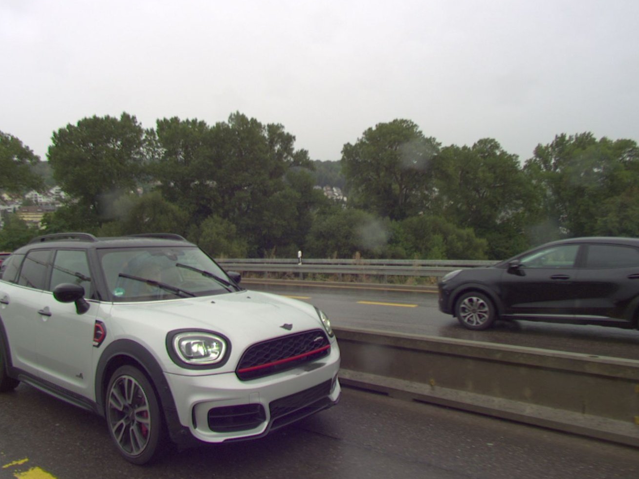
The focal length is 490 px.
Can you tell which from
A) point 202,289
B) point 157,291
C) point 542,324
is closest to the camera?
point 157,291

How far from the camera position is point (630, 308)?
7.18m

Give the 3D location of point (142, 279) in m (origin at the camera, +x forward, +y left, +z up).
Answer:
(5.77, 2.16, -0.47)

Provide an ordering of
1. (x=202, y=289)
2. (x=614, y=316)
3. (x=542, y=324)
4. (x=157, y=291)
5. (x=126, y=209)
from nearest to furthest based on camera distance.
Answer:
1. (x=157, y=291)
2. (x=202, y=289)
3. (x=614, y=316)
4. (x=542, y=324)
5. (x=126, y=209)

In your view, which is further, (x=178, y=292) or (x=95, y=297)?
(x=95, y=297)

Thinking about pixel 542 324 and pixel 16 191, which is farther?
pixel 16 191

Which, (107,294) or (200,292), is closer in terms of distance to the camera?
(200,292)

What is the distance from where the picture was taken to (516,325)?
8.09m

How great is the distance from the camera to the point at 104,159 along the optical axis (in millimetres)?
76758

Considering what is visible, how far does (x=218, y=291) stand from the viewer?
485 cm

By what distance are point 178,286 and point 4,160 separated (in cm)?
8335

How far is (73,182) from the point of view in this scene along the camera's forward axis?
75051 millimetres

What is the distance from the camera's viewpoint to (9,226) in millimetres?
75631

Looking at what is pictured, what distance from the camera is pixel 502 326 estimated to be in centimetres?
831

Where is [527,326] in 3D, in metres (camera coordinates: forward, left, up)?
(8.06, -3.28, -1.35)

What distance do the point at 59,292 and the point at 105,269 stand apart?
0.99 metres

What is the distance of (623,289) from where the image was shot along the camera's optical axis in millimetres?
7296

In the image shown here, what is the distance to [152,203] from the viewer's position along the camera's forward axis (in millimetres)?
73797

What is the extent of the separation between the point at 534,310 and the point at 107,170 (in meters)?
79.2

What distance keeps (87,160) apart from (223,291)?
265ft

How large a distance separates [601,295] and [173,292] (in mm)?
6260

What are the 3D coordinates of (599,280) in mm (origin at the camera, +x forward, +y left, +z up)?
(7403, -4003, -570)

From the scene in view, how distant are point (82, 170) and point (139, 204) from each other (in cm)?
1231
